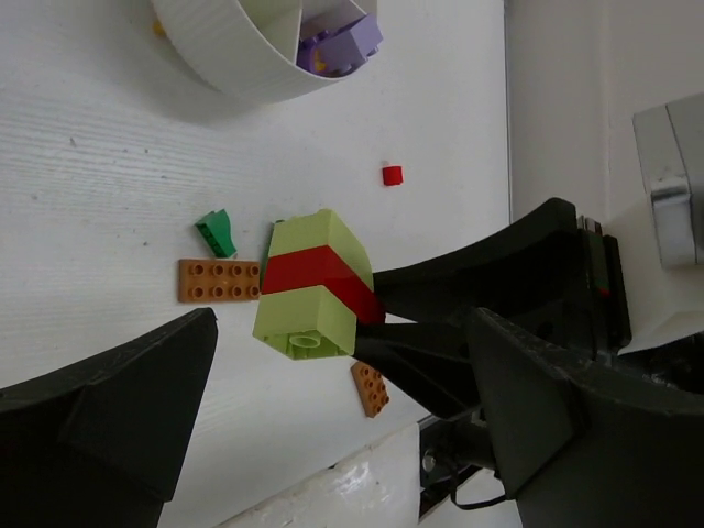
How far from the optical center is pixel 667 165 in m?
0.122

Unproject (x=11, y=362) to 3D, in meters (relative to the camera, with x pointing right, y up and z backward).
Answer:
(-0.189, -0.051, -0.234)

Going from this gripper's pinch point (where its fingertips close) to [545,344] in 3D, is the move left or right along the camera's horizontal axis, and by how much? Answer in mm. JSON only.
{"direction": "right", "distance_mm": 52}

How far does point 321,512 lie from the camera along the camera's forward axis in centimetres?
40.8

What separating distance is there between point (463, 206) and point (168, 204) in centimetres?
44.4

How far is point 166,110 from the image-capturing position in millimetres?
300

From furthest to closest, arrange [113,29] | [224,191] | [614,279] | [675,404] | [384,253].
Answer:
[384,253] → [224,191] → [113,29] → [614,279] → [675,404]

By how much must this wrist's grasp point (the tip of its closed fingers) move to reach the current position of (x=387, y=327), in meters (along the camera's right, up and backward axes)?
(0.021, -0.010, -0.051)

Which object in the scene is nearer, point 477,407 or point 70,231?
point 477,407

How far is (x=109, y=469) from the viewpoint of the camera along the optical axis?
8.8 centimetres

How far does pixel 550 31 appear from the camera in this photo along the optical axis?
0.784 m

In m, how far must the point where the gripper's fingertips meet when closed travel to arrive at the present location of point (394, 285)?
0.075

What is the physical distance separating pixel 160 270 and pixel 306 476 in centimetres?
23.6

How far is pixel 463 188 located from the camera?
63.4 cm

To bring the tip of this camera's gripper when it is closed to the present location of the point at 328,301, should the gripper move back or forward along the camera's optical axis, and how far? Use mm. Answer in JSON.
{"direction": "forward", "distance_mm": 25}

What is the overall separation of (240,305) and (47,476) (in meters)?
0.276

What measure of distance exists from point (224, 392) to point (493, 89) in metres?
0.647

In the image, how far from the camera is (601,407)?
0.069 metres

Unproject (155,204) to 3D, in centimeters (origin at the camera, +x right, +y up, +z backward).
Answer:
(-13.7, 4.5, -29.4)

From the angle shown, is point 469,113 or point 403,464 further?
point 469,113

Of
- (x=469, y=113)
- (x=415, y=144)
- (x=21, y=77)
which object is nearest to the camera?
(x=21, y=77)

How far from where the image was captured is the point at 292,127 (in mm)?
386

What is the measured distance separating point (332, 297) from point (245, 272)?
0.177 metres

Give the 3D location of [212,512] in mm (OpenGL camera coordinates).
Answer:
(-109, -184, -325)

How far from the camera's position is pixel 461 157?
631 mm

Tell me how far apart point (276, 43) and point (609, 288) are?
0.244m

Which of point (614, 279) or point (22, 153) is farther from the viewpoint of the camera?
point (22, 153)
